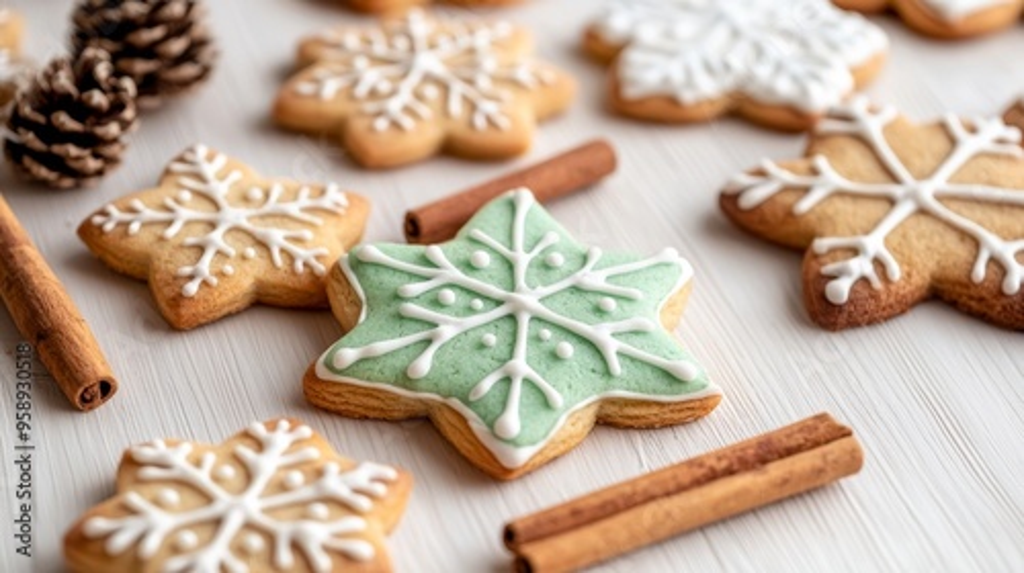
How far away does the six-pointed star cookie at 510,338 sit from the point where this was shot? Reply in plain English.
In this image, the depth of the six-pointed star cookie at 510,338 is roughly 0.39 m.

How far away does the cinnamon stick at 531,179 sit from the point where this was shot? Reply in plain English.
In this image, the depth of the cinnamon stick at 531,179 is roughly 0.43 m.

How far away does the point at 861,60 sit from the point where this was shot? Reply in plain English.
In this image, the depth of the point at 861,60 is roughly 0.47 m.

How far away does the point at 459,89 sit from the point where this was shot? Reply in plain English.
In this image, the depth of the point at 459,89 is roughly 0.46 m.

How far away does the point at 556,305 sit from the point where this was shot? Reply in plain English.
In this image, the depth of the point at 556,305 is roughly 0.40 m.

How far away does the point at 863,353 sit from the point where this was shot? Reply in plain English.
In this image, the depth of the point at 863,353 is roughly 0.41 m.

